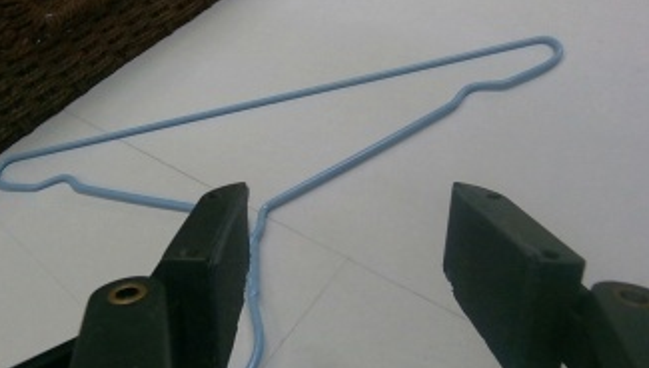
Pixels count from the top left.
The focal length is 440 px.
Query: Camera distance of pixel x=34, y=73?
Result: Approximately 32.3 centimetres
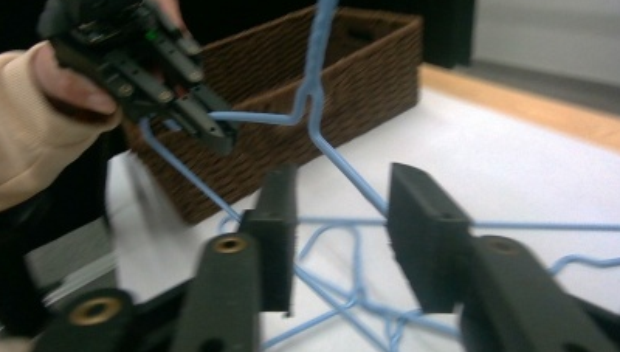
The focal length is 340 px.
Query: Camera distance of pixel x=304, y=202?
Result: Approximately 38.8 centimetres
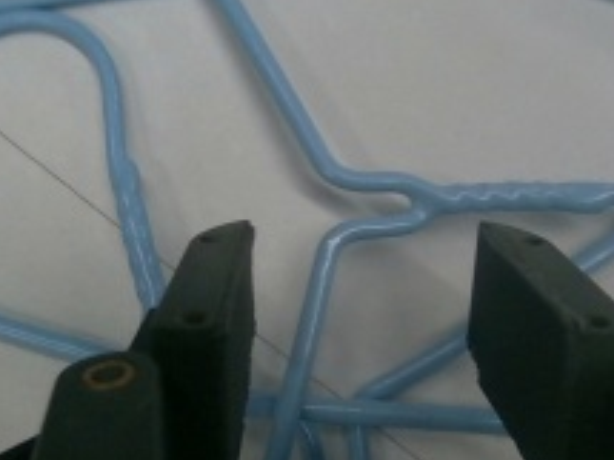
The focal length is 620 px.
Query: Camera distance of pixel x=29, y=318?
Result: Approximately 13.1 centimetres
